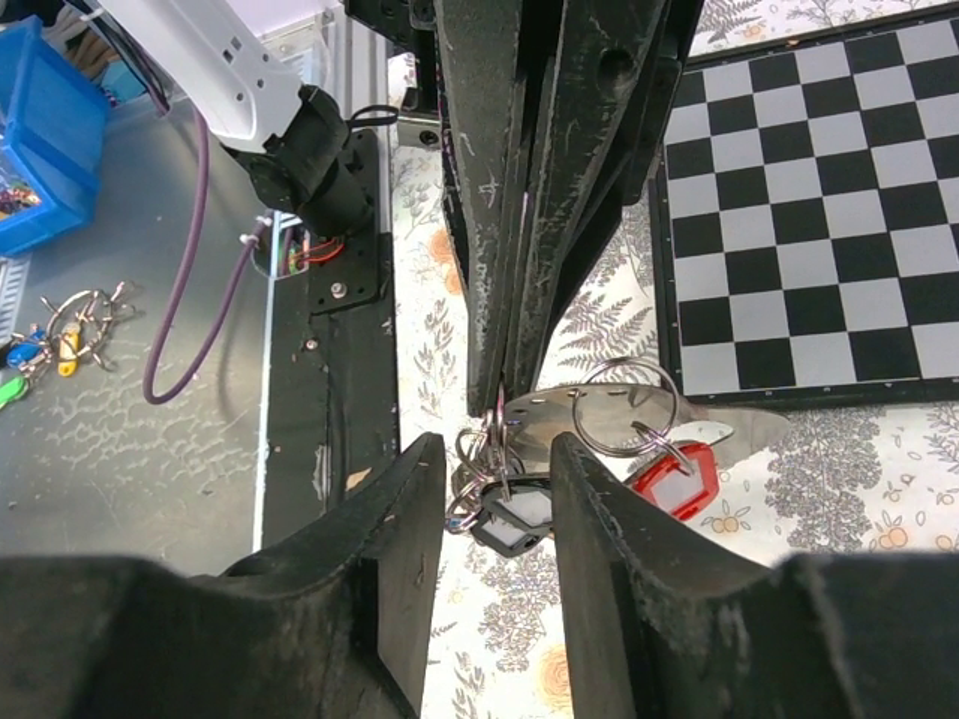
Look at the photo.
### What is the remaining forward travel for the fingers to reach the checkerboard at (893, 228)? (Unit: mm) Use a full sentence.
The fingertips would draw level with the checkerboard at (893, 228) after a forward move of 273 millimeters.

### can u tell if the checkerboard at (893, 228) is left or right of gripper
Use a full sentence.
With respect to the fingers, the checkerboard at (893, 228) is located on the right.

